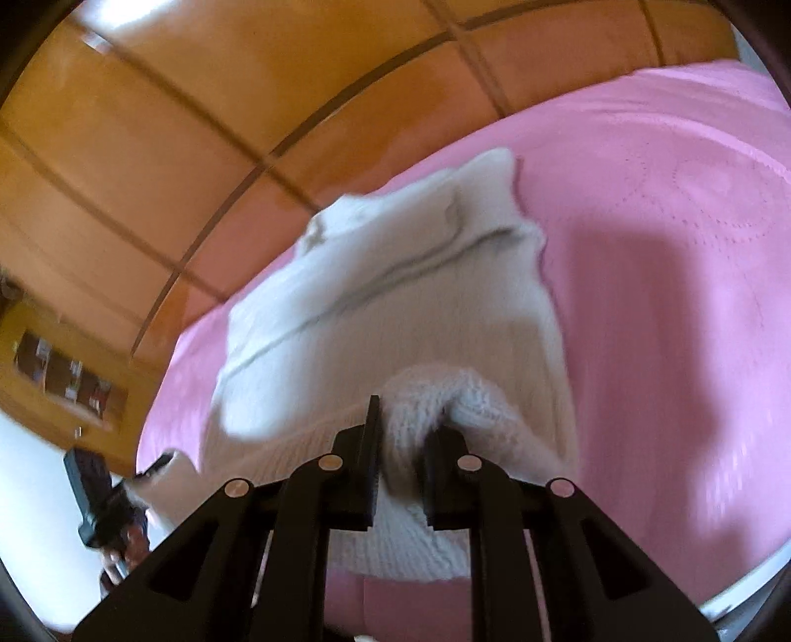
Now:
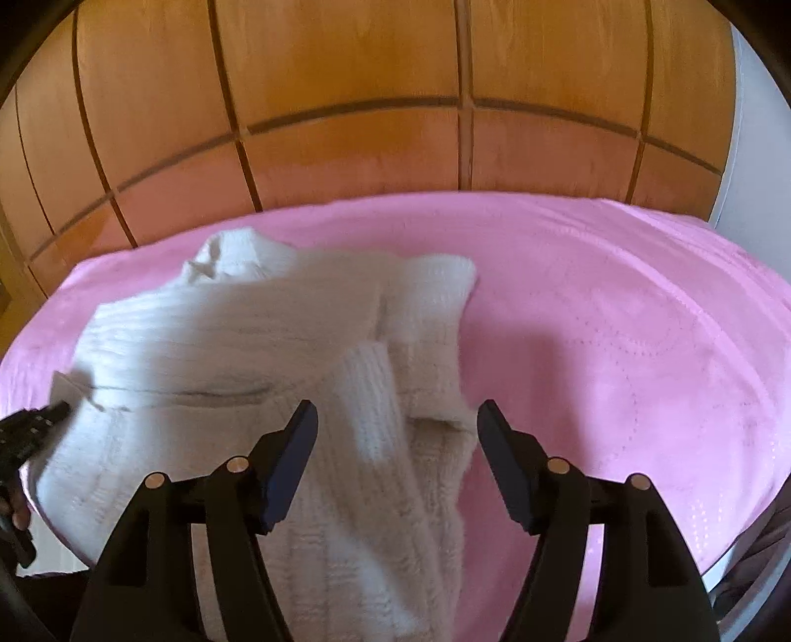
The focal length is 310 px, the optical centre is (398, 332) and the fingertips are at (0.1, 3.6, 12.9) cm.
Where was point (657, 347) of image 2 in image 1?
[761, 226]
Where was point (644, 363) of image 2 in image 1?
[755, 250]
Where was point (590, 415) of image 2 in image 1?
[715, 331]
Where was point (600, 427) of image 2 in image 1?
[728, 345]
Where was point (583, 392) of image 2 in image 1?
[703, 306]
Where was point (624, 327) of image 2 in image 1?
[721, 212]
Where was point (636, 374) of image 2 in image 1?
[750, 266]
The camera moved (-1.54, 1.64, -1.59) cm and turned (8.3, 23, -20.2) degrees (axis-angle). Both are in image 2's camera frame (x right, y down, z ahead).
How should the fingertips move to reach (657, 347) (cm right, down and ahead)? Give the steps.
Same point in image 1: (761, 226)
Lens distortion: too large to triangulate
Depth ≈ 20.2 cm
Right of the camera ≈ 23.0 cm
Down from the camera ≈ 1.4 cm
Offset = (right, down, depth) − fingertips = (23.0, 1.4, 20.2) − (0.1, 3.6, 12.9) = (22.9, -2.2, 7.3) cm
If I closed now, would that point be between the fingertips? no
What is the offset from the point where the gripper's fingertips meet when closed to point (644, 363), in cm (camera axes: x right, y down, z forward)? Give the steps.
Same point in image 1: (755, 250)
Lens distortion: too large to triangulate
Depth ≈ 19.3 cm
Right of the camera ≈ 20.3 cm
Down from the camera ≈ 2.6 cm
Offset = (right, down, depth) − fingertips = (20.3, 2.6, 19.3) − (0.1, 3.6, 12.9) = (20.2, -1.0, 6.4) cm
If I closed now, would that point be between the fingertips? no
